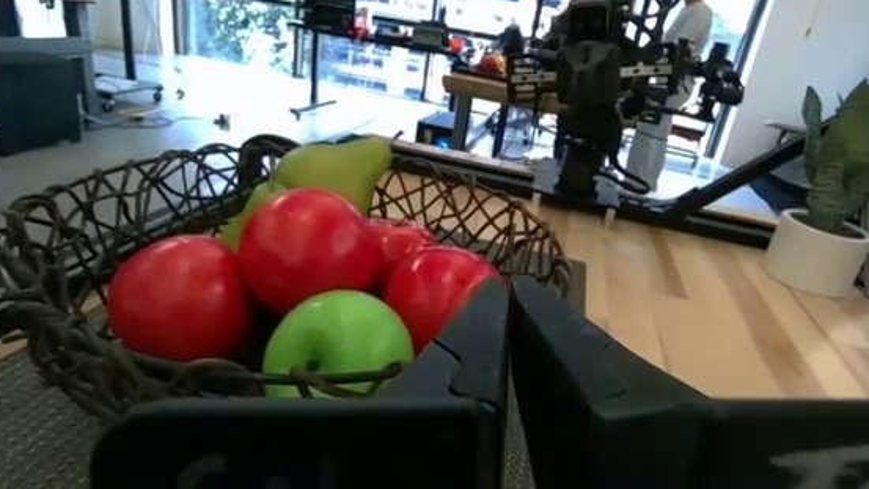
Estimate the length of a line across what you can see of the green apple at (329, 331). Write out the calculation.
Real size ≈ 7.0 cm
Opposite edges: (274, 333), (406, 330)
Size in the image = √((406 - 274)² + (333 - 330)²) = 132 px
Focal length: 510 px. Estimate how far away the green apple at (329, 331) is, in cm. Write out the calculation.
Depth = focal length × real size / size in the image = 510 × 7.0 / 132 = 27.0 cm
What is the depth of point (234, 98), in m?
3.904
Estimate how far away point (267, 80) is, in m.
4.476
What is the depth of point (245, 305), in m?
0.305
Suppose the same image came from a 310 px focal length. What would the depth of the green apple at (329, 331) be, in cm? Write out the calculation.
Depth = focal length × real size / size in the image = 310 × 7.0 / 132 = 16.4 cm
